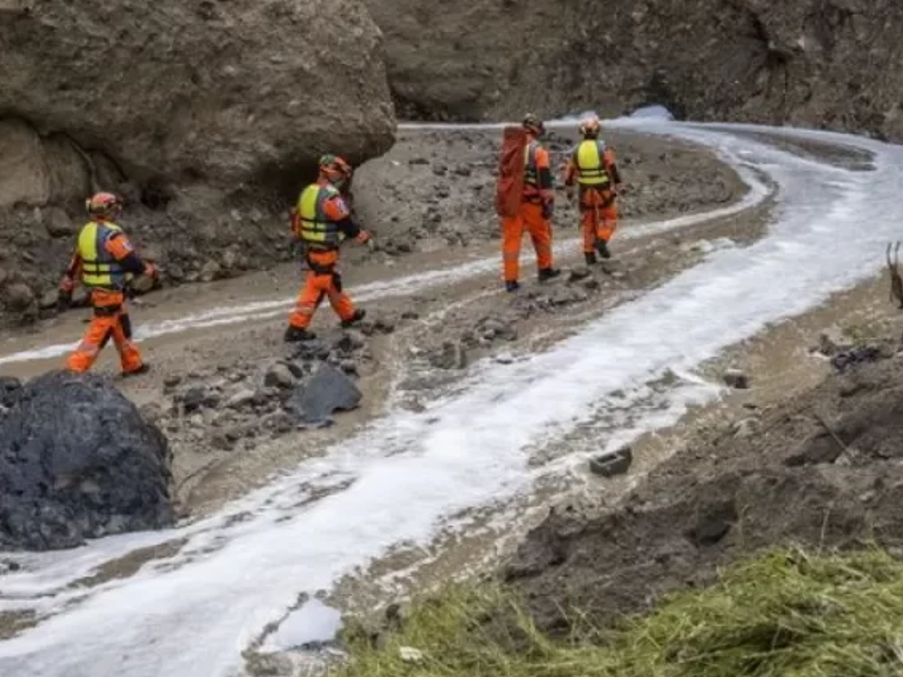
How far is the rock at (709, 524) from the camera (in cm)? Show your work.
Endpoints: (731, 503), (698, 546)
True size ≈ 24.5 cm
Size in pixels = √((731 - 698)² + (546 - 503)²) = 54 px
Focal length ≈ 1420 px
Distance = focal length × true size / size in pixels = 1420 × 24.5 / 54 = 644.3 cm
